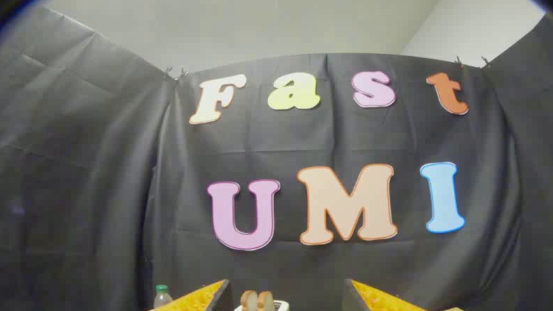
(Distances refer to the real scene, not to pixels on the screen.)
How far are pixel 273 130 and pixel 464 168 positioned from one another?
2.606ft

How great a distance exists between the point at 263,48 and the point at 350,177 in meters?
1.621

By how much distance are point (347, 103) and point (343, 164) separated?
31.2 cm

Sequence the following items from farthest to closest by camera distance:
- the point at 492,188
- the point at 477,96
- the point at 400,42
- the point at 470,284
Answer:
the point at 400,42
the point at 477,96
the point at 492,188
the point at 470,284

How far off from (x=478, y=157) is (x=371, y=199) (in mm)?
539

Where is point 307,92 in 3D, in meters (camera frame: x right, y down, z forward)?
(0.129, -0.322, 0.972)

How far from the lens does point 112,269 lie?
2.157ft

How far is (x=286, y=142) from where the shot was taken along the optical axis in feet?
2.925

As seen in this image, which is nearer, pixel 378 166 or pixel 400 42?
pixel 378 166

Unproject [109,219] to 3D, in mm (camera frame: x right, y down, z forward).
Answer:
(-708, 263, 742)

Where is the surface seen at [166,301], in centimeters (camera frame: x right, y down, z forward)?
(-28.8, 39.2, 40.7)

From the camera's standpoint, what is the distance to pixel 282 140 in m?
0.898

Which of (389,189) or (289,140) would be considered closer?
(389,189)

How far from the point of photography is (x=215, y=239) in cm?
79.2

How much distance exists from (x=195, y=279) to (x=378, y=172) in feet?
2.769

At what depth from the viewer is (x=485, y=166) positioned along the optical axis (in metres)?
0.647

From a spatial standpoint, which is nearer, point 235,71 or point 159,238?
point 159,238

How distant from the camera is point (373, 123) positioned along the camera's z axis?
0.851m

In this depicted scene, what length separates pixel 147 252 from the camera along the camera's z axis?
31.75 inches

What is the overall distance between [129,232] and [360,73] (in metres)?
1.302

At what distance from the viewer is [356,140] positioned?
83.7cm

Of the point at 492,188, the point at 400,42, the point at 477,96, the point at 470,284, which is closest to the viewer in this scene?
the point at 470,284

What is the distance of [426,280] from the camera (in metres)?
0.554
